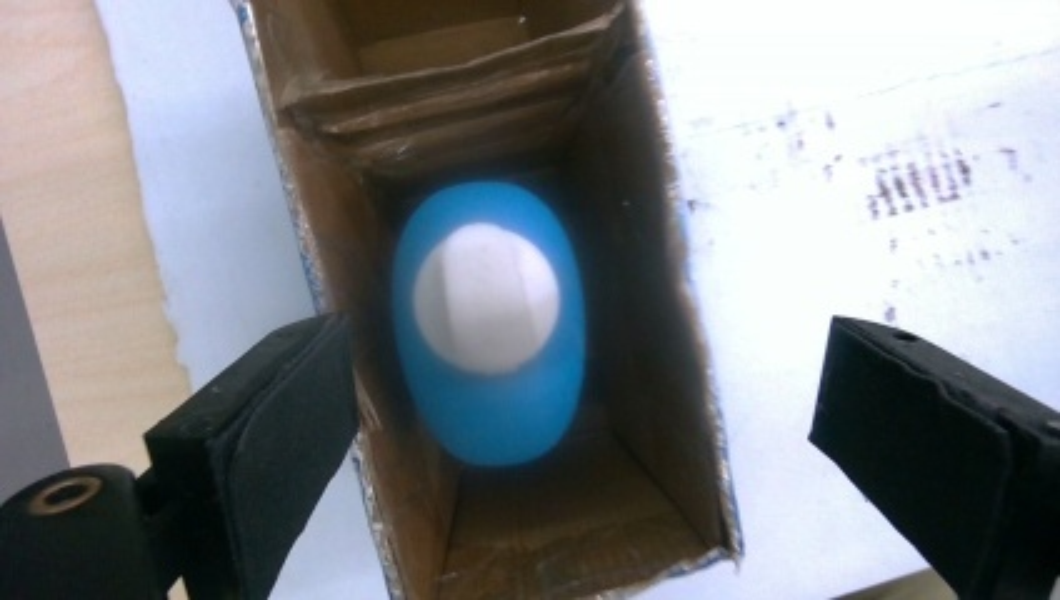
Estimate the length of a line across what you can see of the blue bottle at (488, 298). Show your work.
Actual size ~ 8.0 cm
Edge pixels: (488, 183), (488, 463)
Apparent size = 463 - 183 = 280 px
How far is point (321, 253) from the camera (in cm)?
14.7
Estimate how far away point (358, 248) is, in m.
0.19
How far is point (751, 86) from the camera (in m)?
0.33
